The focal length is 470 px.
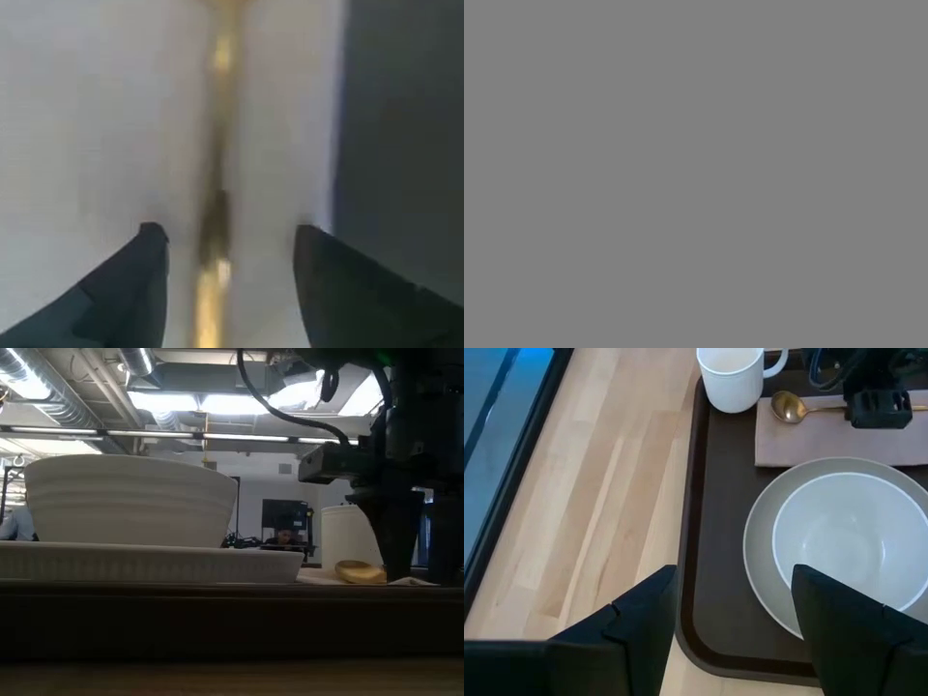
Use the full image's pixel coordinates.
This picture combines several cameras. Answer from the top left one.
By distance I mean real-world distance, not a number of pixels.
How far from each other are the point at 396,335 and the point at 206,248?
0.051 m

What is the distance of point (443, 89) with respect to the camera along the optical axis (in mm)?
104

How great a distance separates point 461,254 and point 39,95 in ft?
0.336

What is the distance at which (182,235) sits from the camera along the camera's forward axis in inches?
4.26

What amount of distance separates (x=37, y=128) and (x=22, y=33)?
19 millimetres

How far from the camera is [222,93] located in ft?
0.323

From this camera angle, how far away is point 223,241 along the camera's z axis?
0.359ft

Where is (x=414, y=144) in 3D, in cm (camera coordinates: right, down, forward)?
(4.0, -0.7, 10.7)

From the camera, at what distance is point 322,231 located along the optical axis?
0.335 ft

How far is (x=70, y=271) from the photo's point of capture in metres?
0.109

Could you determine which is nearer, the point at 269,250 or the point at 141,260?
the point at 141,260

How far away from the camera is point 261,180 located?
105 millimetres

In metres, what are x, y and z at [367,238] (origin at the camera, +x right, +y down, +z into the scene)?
(0.031, 0.015, 0.113)

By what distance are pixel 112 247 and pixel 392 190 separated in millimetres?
65

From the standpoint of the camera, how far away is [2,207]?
0.103m

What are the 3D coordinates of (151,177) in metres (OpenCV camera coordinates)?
(-0.018, 0.001, 0.104)

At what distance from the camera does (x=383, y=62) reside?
10.1 cm

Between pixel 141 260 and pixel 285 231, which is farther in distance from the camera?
pixel 285 231

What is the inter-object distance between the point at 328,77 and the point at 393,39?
16 millimetres

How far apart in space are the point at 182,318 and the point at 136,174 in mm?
38
